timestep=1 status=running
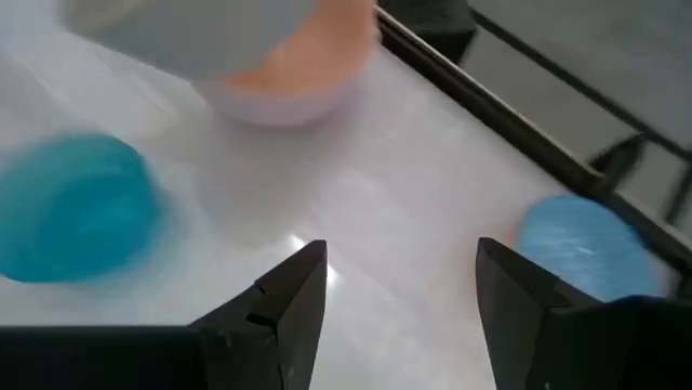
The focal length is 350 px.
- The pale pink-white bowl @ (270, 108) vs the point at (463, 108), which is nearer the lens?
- the pale pink-white bowl @ (270, 108)
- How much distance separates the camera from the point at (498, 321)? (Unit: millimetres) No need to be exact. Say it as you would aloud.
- eighty-nine millimetres
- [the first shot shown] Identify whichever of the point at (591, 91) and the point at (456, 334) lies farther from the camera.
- the point at (591, 91)
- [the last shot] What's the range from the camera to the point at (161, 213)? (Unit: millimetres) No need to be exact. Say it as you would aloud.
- three hundred eighteen millimetres
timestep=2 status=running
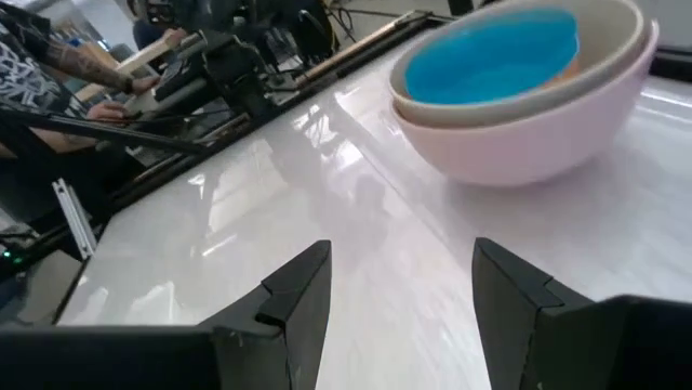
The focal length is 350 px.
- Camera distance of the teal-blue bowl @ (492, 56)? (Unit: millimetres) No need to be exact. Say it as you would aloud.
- three hundred twenty millimetres
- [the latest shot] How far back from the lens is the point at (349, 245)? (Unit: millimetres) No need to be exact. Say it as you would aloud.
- three hundred forty millimetres
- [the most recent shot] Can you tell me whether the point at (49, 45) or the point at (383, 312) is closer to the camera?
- the point at (383, 312)
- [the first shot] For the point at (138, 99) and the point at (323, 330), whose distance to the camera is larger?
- the point at (138, 99)
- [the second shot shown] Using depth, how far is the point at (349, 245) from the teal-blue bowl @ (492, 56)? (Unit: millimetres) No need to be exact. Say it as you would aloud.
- two hundred twenty millimetres
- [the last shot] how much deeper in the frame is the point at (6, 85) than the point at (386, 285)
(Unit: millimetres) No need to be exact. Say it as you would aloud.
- seven hundred thirty-two millimetres
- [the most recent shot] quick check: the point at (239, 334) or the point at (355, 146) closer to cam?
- the point at (239, 334)
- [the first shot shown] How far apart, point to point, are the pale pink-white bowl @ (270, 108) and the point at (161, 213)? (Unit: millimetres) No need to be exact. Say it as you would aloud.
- one hundred forty millimetres
